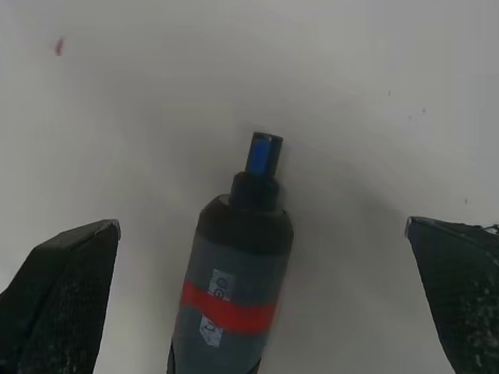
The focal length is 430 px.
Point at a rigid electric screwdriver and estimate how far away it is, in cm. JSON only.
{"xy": [245, 232], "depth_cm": 13.2}
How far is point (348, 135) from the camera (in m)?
0.14
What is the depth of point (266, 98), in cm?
15.0
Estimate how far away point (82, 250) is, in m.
0.08
